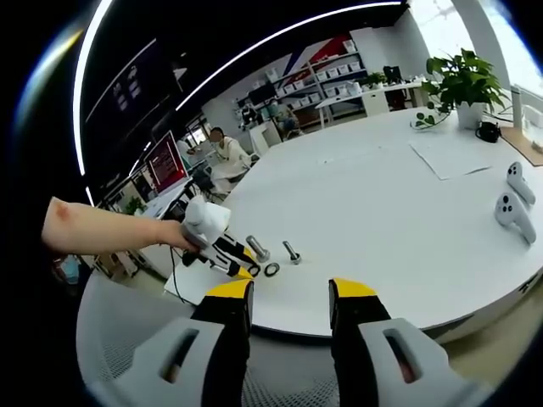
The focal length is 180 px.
Input: please estimate depth for the bolt at (256, 247)
Output: 38 cm.
Input: Which is nearest the camera out of the seated person at (227, 153) and the surface at (285, 148)?
Output: The surface at (285, 148).
Input: Quick one: depth of the surface at (310, 120)?
Output: 482 cm.
Input: Quick one: how much further out is the surface at (413, 90) than the surface at (156, 145)?
Output: 153 cm.
Input: Depth to the surface at (253, 83), please.
Output: 449 cm.
Input: What's the camera depth reading for the surface at (270, 166)?
Output: 94 cm.
Input: How far would I have to move to get from the surface at (413, 90) to the seated person at (227, 153) in a straight line?
Output: 355 cm.
